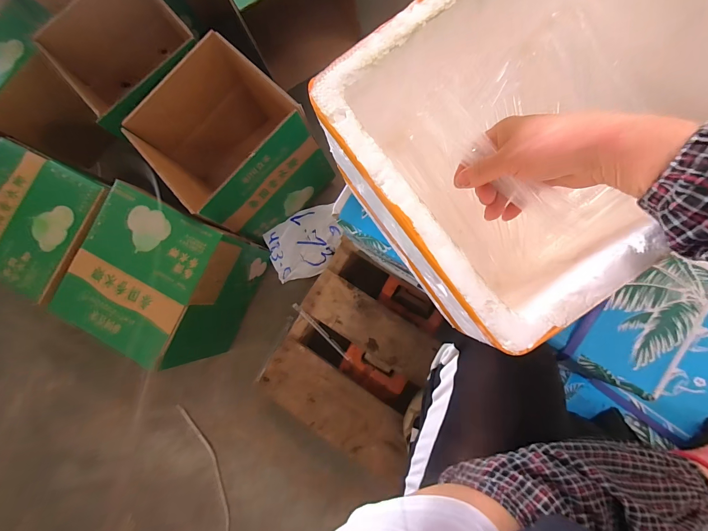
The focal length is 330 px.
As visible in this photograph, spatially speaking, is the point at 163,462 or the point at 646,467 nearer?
the point at 646,467

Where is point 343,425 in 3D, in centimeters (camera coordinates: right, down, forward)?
(-2.3, 34.6, 70.6)

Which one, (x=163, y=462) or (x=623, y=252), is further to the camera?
(x=163, y=462)

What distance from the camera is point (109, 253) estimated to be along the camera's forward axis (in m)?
0.657

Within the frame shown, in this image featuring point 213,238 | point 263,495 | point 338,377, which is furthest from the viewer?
point 263,495

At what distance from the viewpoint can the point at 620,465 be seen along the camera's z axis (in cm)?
33.0

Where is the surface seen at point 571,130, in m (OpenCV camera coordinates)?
(0.150, -0.093, 0.225)

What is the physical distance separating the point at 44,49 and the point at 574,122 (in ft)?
3.356

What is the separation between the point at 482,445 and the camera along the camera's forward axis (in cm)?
36.3

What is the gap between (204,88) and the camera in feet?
2.468

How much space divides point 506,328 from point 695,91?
0.310 metres

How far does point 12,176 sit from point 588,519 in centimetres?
109.7

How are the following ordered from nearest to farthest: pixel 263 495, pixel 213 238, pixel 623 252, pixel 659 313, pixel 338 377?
pixel 623 252 → pixel 659 313 → pixel 213 238 → pixel 338 377 → pixel 263 495

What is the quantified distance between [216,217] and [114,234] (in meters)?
0.217

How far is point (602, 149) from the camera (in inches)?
8.52

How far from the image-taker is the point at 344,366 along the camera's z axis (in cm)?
76.2

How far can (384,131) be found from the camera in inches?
13.83

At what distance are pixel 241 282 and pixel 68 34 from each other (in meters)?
0.699

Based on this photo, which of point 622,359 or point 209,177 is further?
point 209,177

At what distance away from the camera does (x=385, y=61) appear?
0.839 feet

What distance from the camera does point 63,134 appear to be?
94.4 centimetres

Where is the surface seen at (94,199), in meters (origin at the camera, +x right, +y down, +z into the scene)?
(-0.544, -0.138, 0.683)

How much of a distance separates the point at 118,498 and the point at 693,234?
3.657 ft
